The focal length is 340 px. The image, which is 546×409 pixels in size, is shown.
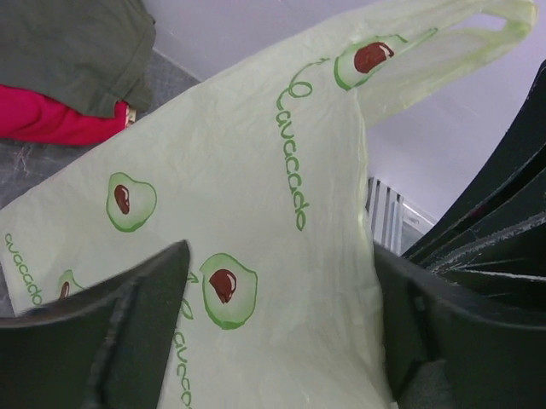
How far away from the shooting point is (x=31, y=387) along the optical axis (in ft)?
0.184

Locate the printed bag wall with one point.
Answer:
(257,169)

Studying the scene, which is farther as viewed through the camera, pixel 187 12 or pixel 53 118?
pixel 187 12

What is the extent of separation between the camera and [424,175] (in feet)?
2.129

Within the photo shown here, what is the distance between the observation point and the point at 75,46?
15.08 inches

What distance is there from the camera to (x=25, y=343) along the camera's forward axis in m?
0.051

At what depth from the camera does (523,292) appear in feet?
0.476

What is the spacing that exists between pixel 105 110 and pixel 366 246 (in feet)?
1.243

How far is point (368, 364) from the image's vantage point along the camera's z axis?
0.114 meters

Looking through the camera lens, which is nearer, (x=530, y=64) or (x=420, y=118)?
(x=530, y=64)

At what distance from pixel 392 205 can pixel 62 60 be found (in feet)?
1.968

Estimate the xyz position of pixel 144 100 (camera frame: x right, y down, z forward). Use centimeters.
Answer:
(-17.5, -13.9, 43.7)

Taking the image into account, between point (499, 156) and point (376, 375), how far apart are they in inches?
4.09

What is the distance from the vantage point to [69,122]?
0.374 m

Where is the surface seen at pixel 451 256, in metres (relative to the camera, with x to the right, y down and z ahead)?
(0.070, 0.020, 0.134)

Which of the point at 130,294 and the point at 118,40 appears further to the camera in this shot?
the point at 118,40

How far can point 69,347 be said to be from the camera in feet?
0.201

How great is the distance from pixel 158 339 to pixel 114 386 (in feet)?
0.091
